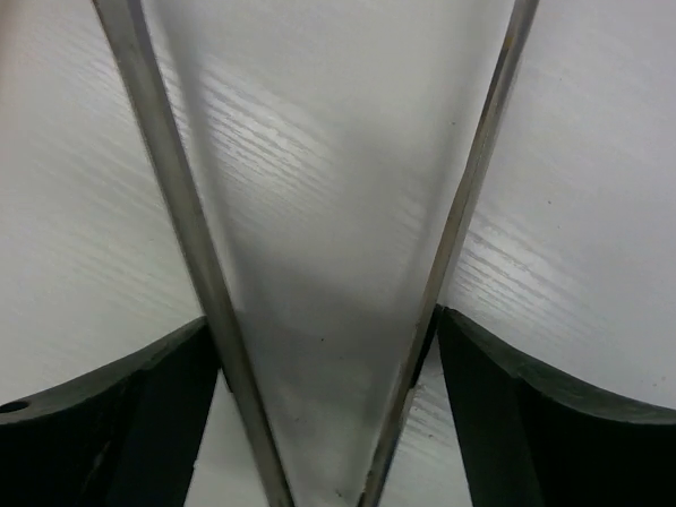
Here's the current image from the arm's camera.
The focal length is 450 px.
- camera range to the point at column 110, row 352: 0.158 meters
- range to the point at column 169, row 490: 0.102 meters
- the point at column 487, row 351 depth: 0.102 meters
